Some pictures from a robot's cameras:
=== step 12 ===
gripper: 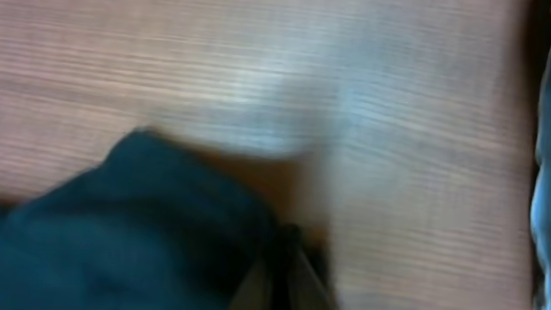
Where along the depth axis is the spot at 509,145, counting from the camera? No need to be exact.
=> 0.17 meters
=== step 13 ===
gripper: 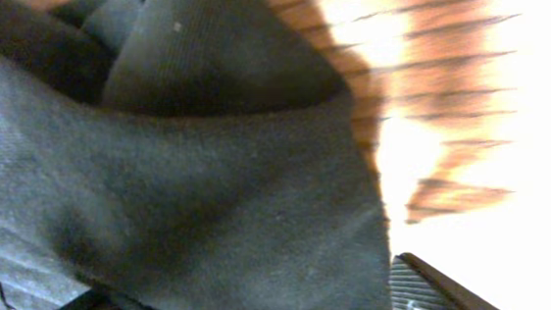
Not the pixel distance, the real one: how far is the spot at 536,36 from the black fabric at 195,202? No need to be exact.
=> 0.09 meters
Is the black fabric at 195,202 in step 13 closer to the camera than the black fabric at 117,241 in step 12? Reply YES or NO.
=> YES
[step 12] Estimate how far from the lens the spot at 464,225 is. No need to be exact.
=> 0.18 meters
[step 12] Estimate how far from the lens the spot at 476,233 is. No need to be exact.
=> 0.18 meters
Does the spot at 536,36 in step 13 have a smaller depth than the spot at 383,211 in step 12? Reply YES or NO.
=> YES
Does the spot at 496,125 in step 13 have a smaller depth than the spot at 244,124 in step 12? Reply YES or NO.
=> YES
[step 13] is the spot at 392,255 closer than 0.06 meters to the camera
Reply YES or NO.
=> NO
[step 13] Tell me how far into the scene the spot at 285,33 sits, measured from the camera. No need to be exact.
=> 0.09 meters
